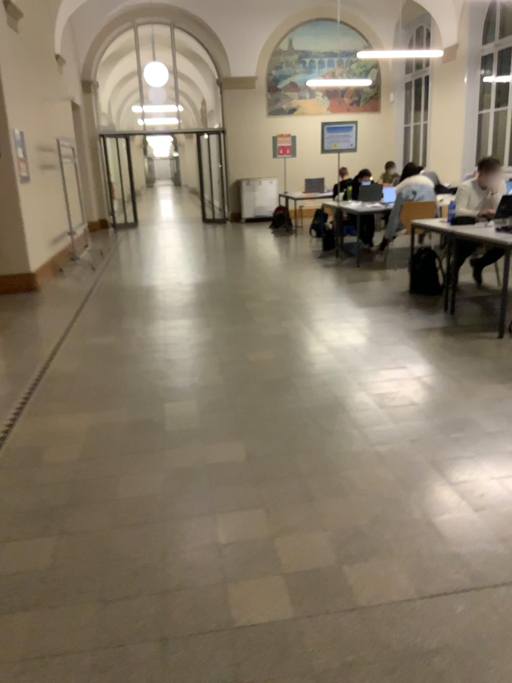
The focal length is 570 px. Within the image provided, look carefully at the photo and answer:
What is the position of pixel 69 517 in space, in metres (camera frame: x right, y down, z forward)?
(-0.74, 0.73, 2.28)

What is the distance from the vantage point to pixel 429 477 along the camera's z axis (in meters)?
2.51

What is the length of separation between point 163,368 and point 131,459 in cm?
125

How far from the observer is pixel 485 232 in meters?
4.80

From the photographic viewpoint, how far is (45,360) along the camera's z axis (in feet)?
13.5

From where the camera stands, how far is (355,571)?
1946 millimetres

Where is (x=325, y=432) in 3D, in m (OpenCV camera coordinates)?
(0.36, 0.51, 2.96)

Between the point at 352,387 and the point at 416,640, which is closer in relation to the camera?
the point at 416,640

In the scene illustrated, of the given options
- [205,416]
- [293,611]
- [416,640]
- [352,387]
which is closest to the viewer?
[416,640]

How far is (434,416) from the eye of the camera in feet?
10.2

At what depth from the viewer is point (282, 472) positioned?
2.58 meters

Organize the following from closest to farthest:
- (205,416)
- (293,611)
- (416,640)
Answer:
(416,640) → (293,611) → (205,416)

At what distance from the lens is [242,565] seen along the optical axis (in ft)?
6.49

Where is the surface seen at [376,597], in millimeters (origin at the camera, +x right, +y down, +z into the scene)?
(387, 841, 1824)

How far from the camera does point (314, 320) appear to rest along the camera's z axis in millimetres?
4914

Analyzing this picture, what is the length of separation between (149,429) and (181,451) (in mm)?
308

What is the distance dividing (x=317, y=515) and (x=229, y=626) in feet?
2.15

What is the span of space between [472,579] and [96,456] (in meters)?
1.73

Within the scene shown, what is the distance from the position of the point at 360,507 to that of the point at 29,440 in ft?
5.61

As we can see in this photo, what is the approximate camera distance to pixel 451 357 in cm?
400

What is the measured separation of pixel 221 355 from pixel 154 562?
7.40 ft

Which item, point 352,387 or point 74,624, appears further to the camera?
point 352,387
